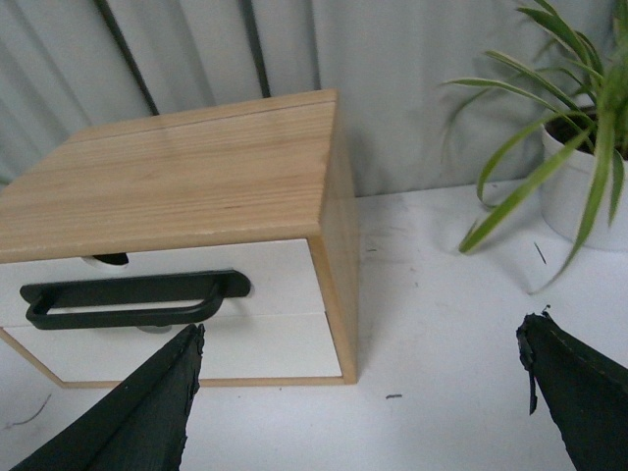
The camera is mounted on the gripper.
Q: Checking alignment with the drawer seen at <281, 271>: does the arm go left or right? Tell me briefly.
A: The drawer seen at <281, 271>? left.
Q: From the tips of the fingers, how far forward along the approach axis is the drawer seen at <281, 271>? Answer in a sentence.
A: It's 16.2 cm.
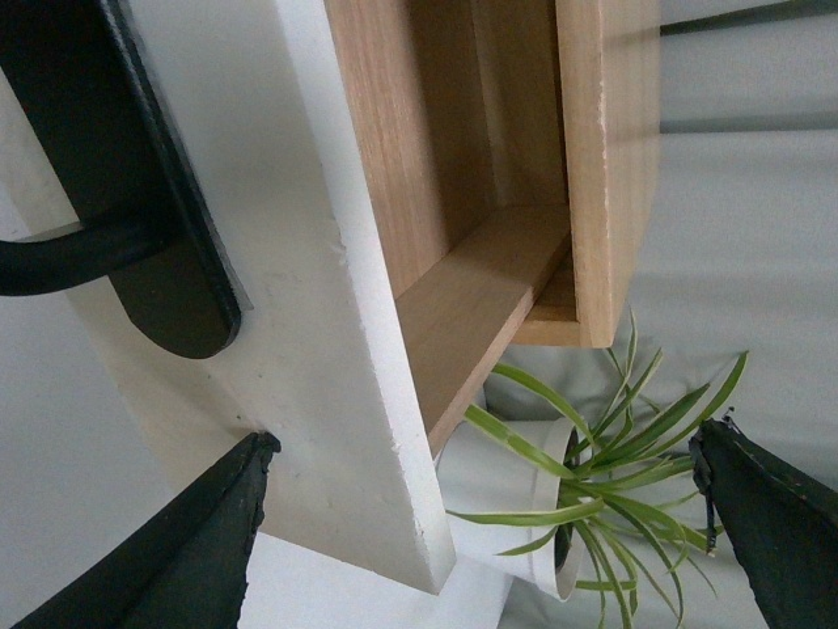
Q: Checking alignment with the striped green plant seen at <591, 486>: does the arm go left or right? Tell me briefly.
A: The striped green plant seen at <591, 486>? right.
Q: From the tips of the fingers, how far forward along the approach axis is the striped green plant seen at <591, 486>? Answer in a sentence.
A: It's 25.9 cm.
